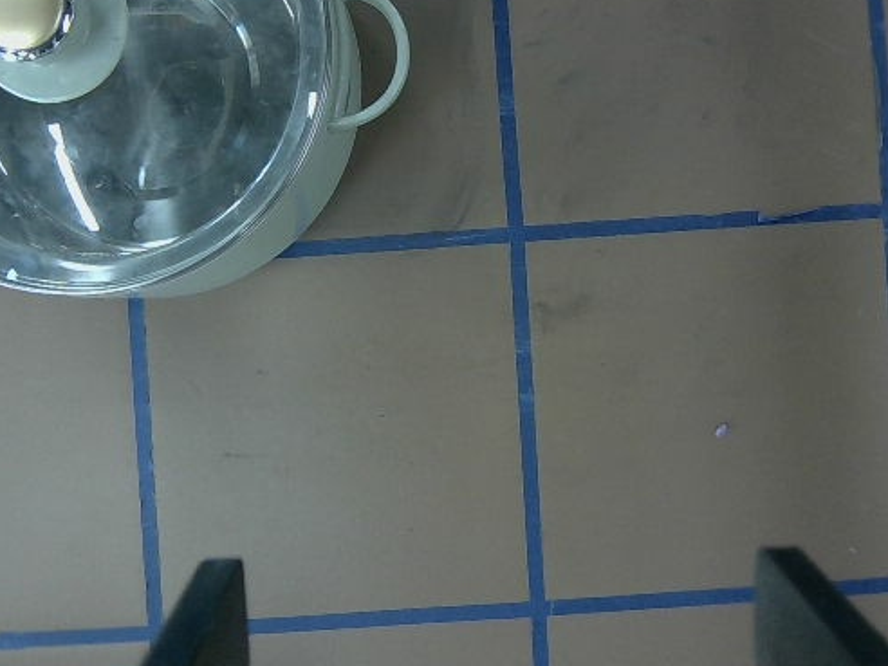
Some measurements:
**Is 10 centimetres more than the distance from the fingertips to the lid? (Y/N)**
N.

